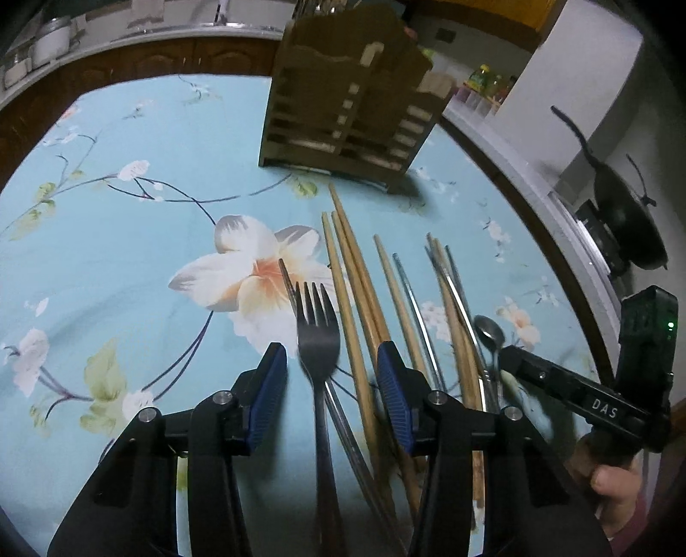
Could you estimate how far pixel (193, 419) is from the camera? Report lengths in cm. 6.3 centimetres.
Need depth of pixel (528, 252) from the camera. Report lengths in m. It's roughly 0.314 metres from the lens.
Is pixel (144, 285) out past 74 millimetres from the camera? yes
